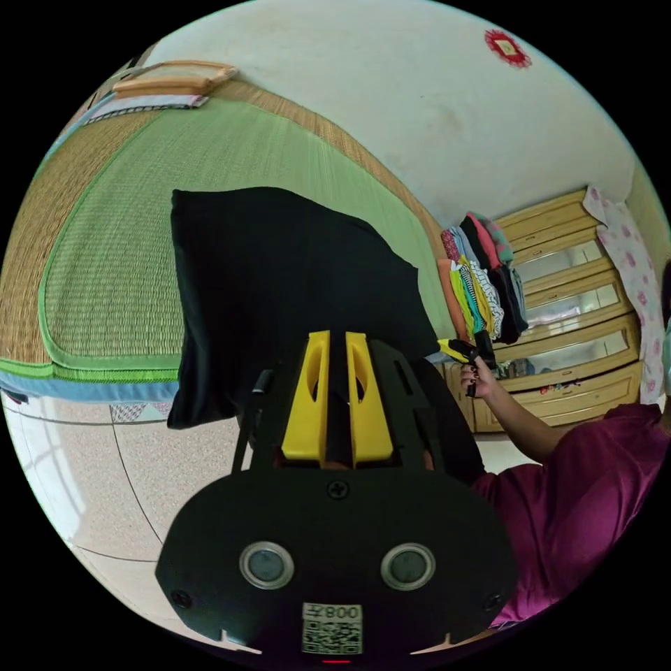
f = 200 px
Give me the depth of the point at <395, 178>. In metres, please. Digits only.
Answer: 0.897
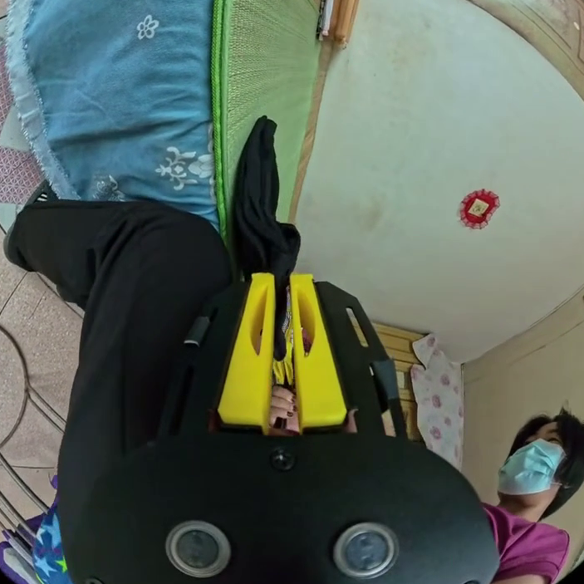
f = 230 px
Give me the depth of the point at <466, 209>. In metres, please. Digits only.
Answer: 1.178
